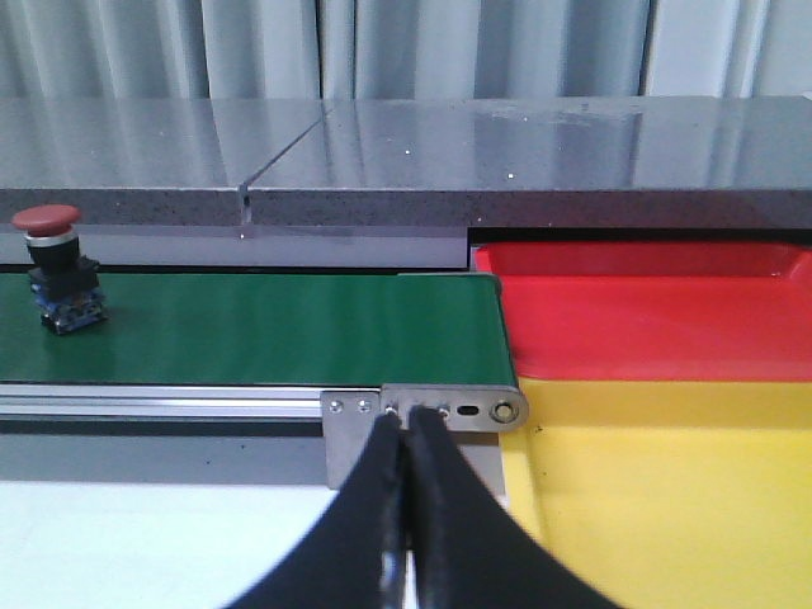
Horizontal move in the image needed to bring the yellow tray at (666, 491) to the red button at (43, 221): left.
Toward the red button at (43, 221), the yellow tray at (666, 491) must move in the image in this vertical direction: up.
